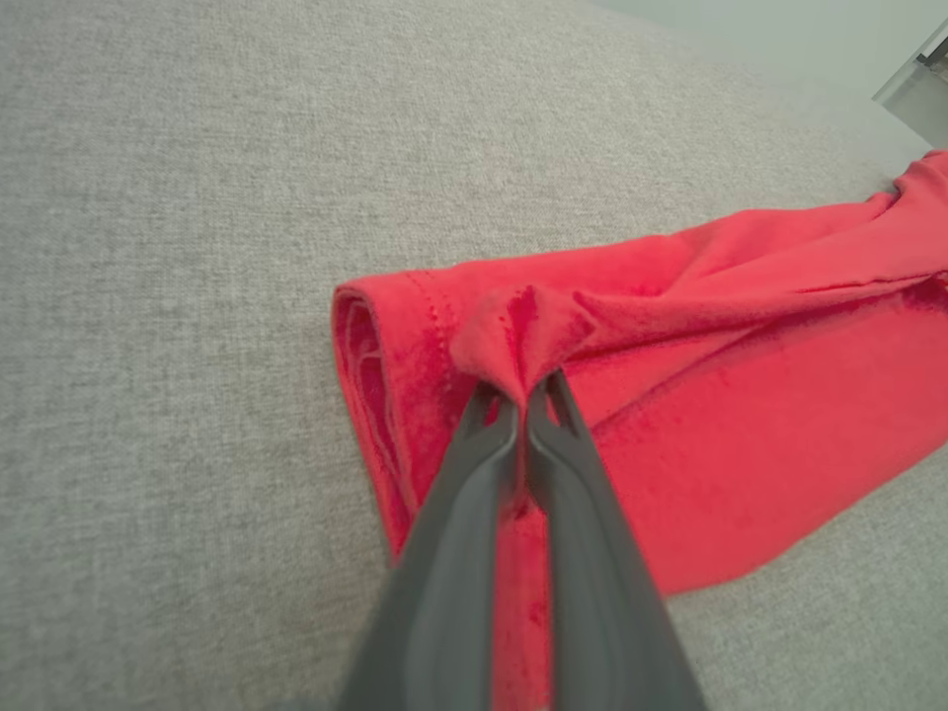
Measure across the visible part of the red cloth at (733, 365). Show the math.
Real size ≈ 12.1 cm
Opposite edges: (703, 225), (775, 555)
Size in the image = √((775 − 703)² + (555 − 225)²) = 338 px
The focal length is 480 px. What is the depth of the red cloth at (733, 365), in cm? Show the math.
Distance from the camera = focal length × real size / size in the image = 480 × 12.1 / 338 = 17.2 cm
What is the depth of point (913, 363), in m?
0.22
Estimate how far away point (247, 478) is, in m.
0.10
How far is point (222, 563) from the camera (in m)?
0.10
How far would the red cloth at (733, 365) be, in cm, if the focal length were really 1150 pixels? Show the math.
Distance from the camera = focal length × real size / size in the image = 1150 × 12.1 / 338 = 41.2 cm
